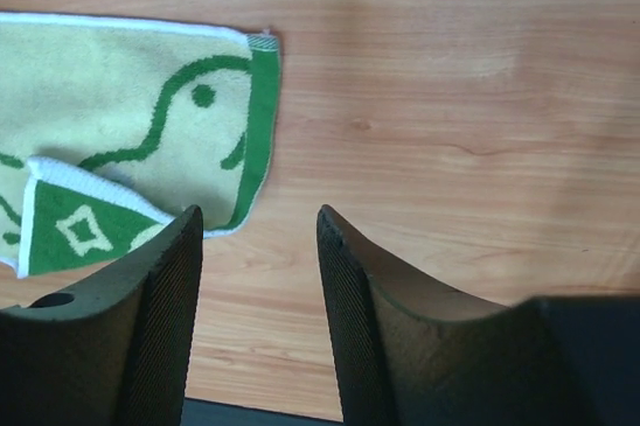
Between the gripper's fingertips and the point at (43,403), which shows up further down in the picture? The point at (43,403) is further down in the picture.
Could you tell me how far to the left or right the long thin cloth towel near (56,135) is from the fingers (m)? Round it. Close to 0.12 m to the left.
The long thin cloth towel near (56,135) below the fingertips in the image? No.
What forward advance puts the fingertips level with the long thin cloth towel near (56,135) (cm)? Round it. 10 cm forward.
